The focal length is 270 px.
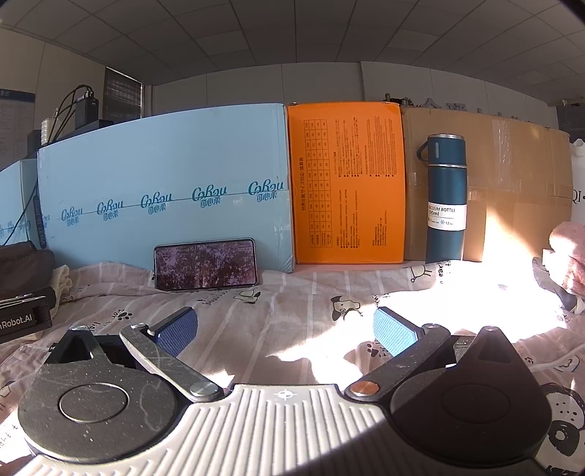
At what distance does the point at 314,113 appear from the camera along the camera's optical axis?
42.6 cm

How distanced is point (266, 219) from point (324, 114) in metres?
0.206

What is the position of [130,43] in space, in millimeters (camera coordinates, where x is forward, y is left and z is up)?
(2111, 1741, 2286)

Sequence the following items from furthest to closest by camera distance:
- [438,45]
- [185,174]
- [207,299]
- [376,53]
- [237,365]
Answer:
1. [376,53]
2. [438,45]
3. [185,174]
4. [207,299]
5. [237,365]

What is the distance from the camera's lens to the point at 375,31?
7.752 feet

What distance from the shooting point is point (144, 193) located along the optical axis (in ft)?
1.256

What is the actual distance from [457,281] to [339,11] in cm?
299.8

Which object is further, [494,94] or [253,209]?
[494,94]

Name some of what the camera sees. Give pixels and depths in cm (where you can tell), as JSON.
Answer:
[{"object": "sheet", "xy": [293, 303], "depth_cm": 30.1}, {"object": "cardboard box", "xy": [512, 183], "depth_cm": 36.3}, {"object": "teal vacuum bottle", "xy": [445, 200], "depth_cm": 35.0}, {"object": "pink garment", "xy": [570, 252]}, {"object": "cream knit", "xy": [63, 280], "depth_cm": 32.5}, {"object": "orange box", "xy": [347, 183], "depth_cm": 44.4}]

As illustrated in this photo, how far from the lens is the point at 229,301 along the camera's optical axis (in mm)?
322

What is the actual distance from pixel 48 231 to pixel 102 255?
5.46 inches

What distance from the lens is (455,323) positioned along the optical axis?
22.3 centimetres

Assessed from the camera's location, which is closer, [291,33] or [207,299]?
[207,299]

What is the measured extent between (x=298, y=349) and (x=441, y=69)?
4812 millimetres

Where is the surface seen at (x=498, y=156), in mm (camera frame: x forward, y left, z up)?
(362, -391, 157)

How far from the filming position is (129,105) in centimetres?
321.6

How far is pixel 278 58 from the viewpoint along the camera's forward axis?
3.286 metres

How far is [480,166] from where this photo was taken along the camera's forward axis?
1.241 ft
